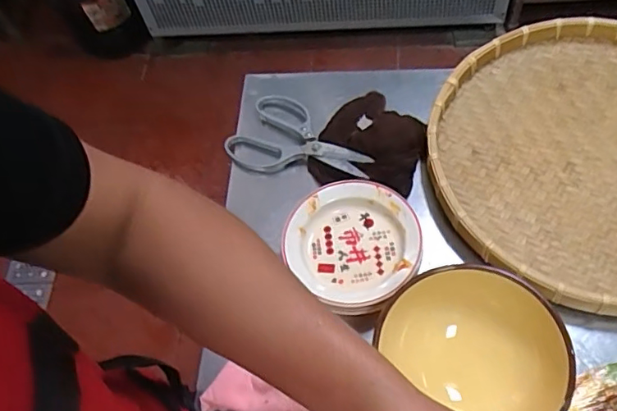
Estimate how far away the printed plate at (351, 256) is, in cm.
61.3
